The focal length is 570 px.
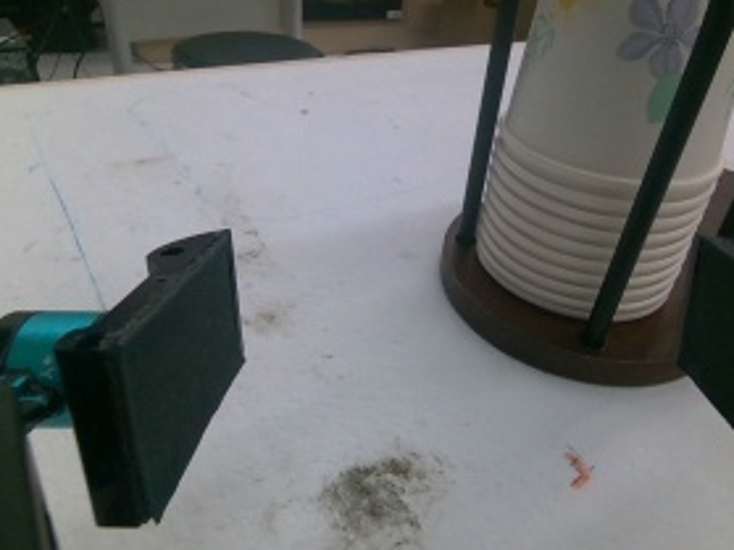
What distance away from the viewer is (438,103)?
38.8 cm

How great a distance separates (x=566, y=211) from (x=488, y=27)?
2503 mm

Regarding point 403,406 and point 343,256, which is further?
point 343,256

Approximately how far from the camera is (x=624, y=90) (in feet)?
0.480

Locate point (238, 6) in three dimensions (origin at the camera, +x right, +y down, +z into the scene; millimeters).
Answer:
(-385, -809, 1711)

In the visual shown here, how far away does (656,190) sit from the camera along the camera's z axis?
0.458ft

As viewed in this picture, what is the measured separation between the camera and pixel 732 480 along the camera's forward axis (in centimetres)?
14.9

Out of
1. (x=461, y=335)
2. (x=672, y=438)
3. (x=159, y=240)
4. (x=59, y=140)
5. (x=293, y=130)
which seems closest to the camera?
(x=672, y=438)

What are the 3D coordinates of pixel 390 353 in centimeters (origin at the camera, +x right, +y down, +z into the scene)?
(0.8, 2.5, 18.4)

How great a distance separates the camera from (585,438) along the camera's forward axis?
15.9cm

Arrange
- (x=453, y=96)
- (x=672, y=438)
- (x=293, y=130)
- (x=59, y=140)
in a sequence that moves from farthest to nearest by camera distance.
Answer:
(x=453, y=96) → (x=293, y=130) → (x=59, y=140) → (x=672, y=438)

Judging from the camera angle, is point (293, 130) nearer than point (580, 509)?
No

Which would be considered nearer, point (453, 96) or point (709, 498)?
point (709, 498)

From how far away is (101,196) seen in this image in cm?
25.2

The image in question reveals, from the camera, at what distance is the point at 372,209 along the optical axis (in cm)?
26.1

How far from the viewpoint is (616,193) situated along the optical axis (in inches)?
6.28

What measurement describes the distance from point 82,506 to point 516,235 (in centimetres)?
14.0

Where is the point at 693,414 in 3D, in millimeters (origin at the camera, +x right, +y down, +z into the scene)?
(100, 43, 168)

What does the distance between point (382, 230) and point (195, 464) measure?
130 mm

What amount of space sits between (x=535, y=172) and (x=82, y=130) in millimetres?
245

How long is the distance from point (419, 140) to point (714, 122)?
19.6cm

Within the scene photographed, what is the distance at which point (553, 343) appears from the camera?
0.576 ft

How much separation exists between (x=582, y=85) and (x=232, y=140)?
8.19 inches
